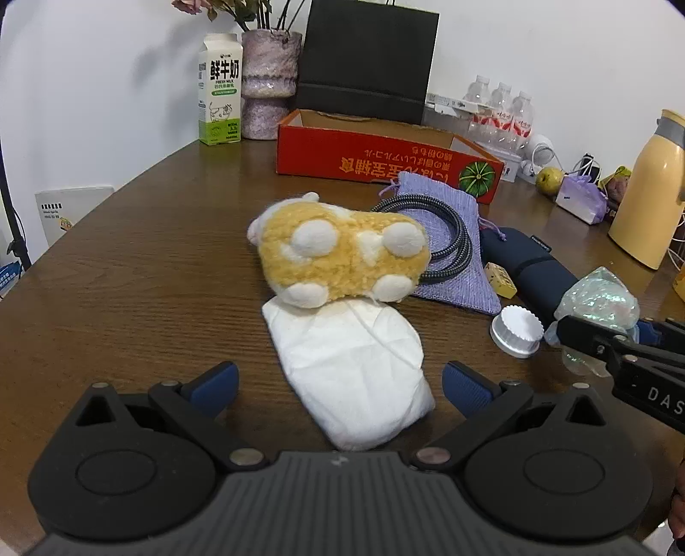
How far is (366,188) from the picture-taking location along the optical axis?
413 mm

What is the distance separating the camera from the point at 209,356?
0.553ft

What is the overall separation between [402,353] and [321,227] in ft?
0.26

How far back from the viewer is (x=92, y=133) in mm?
635

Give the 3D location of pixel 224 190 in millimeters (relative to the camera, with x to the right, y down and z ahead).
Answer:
(-143, -116, 362)

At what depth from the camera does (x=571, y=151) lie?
0.69 m

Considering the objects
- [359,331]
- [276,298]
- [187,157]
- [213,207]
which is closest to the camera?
[359,331]

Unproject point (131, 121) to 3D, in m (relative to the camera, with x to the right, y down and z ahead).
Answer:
(-0.564, -0.441, 0.638)

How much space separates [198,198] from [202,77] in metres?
0.35

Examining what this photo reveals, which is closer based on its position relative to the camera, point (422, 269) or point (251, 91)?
point (422, 269)

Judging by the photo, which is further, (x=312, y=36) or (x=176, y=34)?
(x=176, y=34)

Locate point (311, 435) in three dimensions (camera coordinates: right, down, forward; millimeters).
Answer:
(-14, 71, 140)

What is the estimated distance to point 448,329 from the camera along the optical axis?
0.21 meters

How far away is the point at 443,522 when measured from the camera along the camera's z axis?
4.0 centimetres

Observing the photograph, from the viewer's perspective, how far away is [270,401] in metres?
0.15

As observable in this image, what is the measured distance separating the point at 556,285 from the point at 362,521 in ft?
0.87

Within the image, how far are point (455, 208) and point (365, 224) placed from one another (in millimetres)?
152

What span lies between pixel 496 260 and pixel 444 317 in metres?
0.10

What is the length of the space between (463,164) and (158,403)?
45.0 cm

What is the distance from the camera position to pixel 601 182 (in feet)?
2.24

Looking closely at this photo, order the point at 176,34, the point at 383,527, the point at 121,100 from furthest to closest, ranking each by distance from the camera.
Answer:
1. the point at 121,100
2. the point at 176,34
3. the point at 383,527

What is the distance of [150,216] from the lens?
294mm
